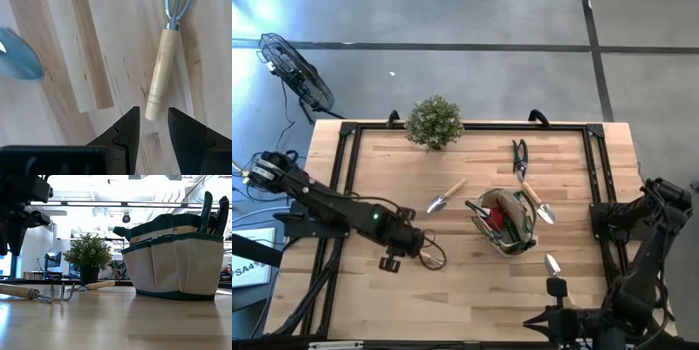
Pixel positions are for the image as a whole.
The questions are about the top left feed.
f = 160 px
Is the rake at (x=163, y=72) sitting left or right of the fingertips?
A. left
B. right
B.
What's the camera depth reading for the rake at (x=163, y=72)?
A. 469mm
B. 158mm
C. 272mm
B.
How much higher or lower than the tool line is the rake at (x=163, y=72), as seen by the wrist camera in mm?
up by 16mm
